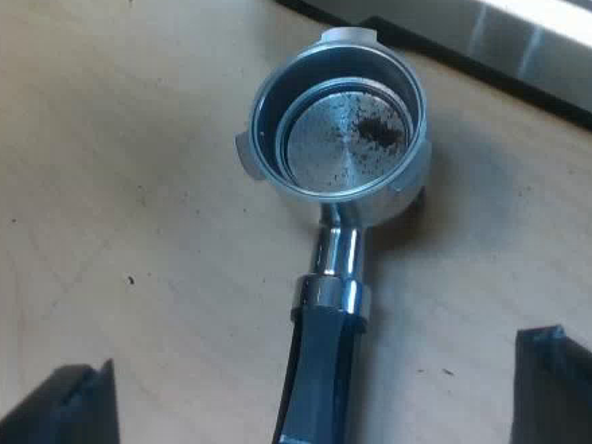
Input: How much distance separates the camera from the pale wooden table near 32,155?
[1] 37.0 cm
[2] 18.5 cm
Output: 1
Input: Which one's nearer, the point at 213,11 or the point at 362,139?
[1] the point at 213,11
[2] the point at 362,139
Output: 2
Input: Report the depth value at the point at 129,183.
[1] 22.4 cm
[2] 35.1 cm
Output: 2
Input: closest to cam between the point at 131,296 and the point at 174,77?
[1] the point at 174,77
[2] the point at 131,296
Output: 2
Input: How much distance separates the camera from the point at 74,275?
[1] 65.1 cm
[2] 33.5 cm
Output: 2
